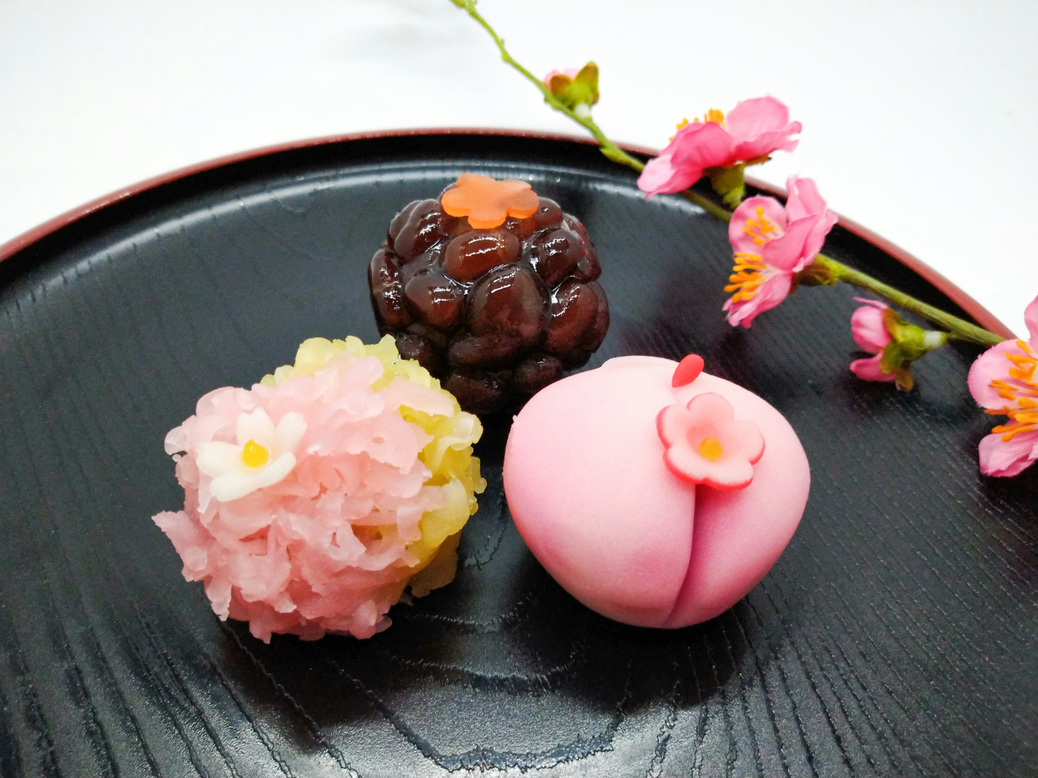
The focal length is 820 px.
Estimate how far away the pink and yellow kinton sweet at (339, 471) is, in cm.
12.4
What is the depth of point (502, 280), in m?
0.15
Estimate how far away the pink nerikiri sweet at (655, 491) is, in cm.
12.4
